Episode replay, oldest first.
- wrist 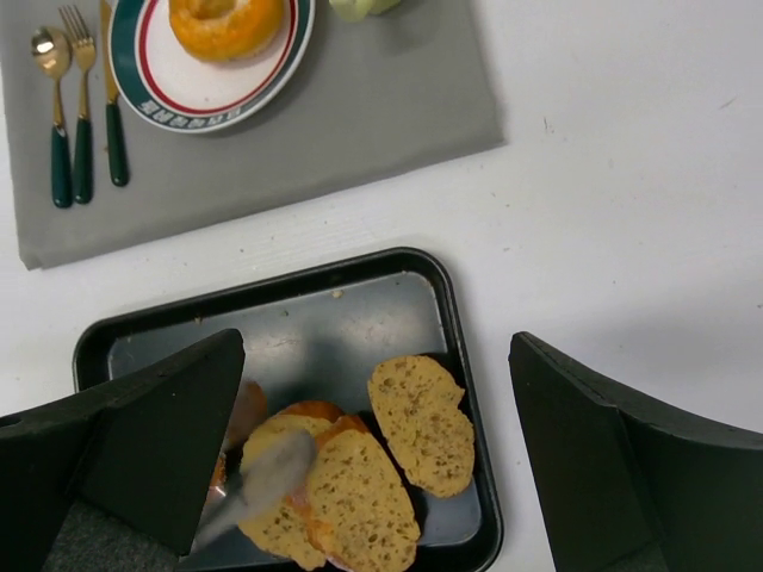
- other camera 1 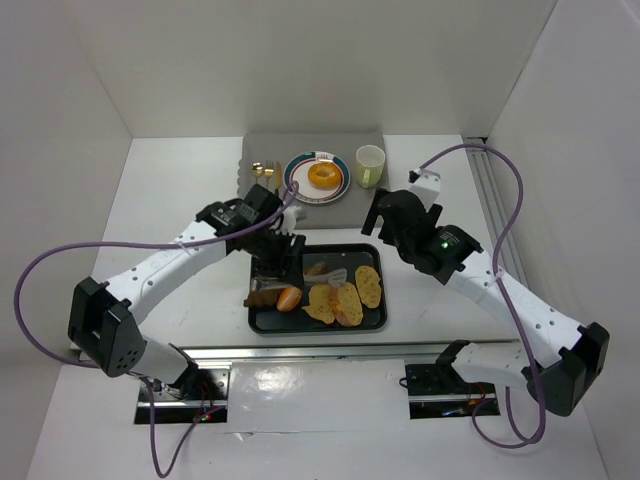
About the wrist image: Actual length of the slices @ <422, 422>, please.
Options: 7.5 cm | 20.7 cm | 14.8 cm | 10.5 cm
10.5 cm
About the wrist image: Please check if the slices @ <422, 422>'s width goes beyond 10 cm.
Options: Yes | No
No
